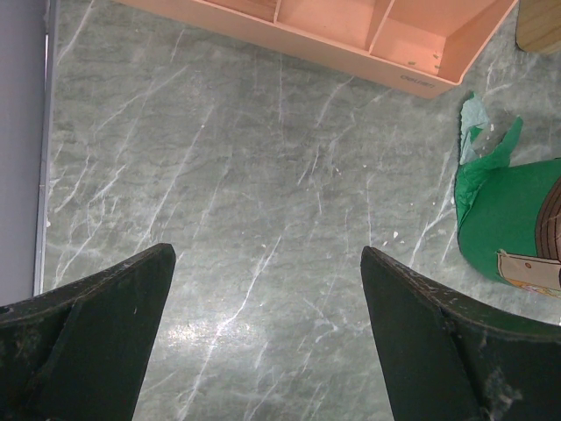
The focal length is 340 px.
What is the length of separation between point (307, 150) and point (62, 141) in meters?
0.21

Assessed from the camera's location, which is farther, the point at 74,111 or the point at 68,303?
the point at 74,111

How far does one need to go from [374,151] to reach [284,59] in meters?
0.12

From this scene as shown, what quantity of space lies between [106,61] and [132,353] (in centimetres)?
26.8

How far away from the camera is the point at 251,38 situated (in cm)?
29.6

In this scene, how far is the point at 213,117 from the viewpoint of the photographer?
0.30 m

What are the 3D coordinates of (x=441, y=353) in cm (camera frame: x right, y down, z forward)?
(3.8, 3.3, 8.1)

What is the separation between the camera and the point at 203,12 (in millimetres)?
273

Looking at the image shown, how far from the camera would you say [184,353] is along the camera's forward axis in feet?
1.01

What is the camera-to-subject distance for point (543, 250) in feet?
0.79

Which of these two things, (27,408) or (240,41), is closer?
(27,408)

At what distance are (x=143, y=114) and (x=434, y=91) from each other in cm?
25.9

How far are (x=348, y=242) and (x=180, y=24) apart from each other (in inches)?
9.67

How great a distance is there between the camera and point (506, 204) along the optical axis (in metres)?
0.28

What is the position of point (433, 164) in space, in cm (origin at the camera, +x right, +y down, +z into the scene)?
(14.9, -4.7, 33.1)

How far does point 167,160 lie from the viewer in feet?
0.98

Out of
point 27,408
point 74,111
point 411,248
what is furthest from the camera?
point 411,248

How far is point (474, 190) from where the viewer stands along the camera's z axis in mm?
332

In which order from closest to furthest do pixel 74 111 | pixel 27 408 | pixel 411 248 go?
pixel 27 408
pixel 74 111
pixel 411 248

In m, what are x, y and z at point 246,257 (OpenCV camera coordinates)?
(-0.030, 0.040, 0.311)

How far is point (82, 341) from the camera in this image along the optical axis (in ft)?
0.27

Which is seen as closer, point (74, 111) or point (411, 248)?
point (74, 111)

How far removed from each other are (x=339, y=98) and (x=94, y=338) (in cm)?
28.6
